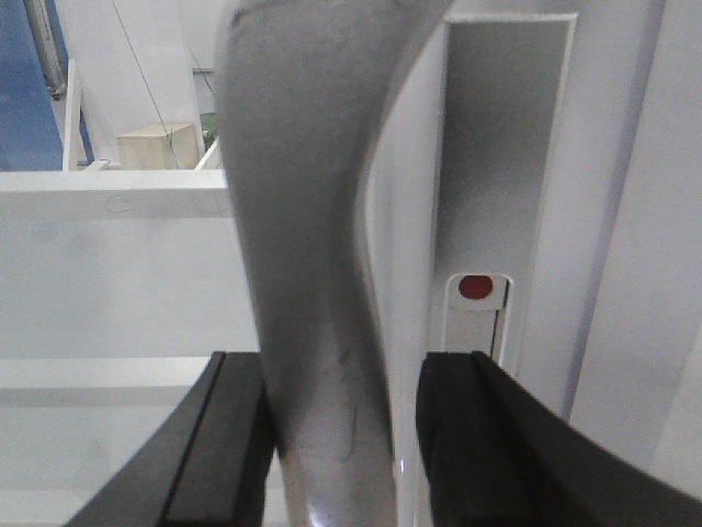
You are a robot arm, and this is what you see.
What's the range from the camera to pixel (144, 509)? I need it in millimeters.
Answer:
Approximately 66 mm.
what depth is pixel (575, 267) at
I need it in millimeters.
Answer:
Pixel (575, 267) sits about 200 mm away.
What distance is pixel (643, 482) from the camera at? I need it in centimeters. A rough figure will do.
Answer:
It's roughly 7 cm from the lens.
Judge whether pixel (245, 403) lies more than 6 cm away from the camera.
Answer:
yes
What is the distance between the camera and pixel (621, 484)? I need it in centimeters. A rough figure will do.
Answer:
I'd say 7 cm.
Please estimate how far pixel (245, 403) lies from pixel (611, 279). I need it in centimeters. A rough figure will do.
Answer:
It comes to 16 cm.
